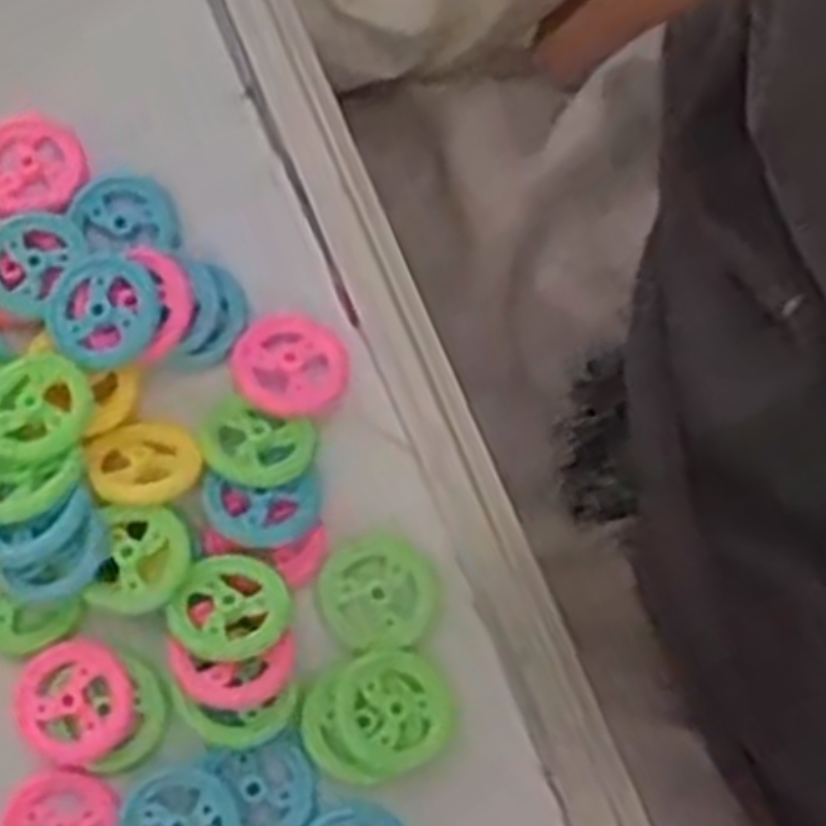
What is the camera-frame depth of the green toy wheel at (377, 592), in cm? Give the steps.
Edges: (314, 592), (441, 592)
Actual size across the view ≈ 3.1 cm
Apparent size = 441 - 314 = 127 px
Focal length ≈ 1320 px
Depth = focal length · actual size / apparent size = 1320 · 3.1 / 127 = 32.2 cm
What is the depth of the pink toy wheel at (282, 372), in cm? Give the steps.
Edges: (228, 366), (350, 366)
Actual size across the view ≈ 3.1 cm
Apparent size = 350 - 228 = 122 px
Depth = focal length · actual size / apparent size = 1320 · 3.1 / 122 = 33.5 cm
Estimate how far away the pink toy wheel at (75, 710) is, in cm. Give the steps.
Edges: (79, 636), (79, 768)
Actual size across the view ≈ 3.2 cm
Apparent size = 768 - 636 = 132 px
Depth = focal length · actual size / apparent size = 1320 · 3.2 / 132 = 32.0 cm
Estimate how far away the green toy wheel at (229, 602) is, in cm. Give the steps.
Edges: (166, 610), (293, 610)
Actual size across the view ≈ 3.1 cm
Apparent size = 293 - 166 = 127 px
Depth = focal length · actual size / apparent size = 1320 · 3.1 / 127 = 32.2 cm
